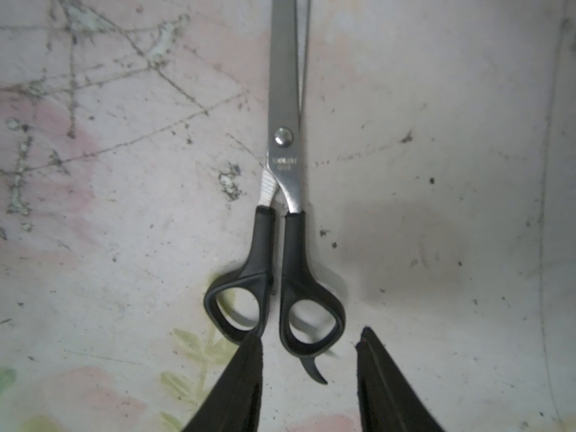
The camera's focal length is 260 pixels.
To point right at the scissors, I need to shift two centimetres left and two centimetres up.
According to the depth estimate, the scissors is ten centimetres from the camera.
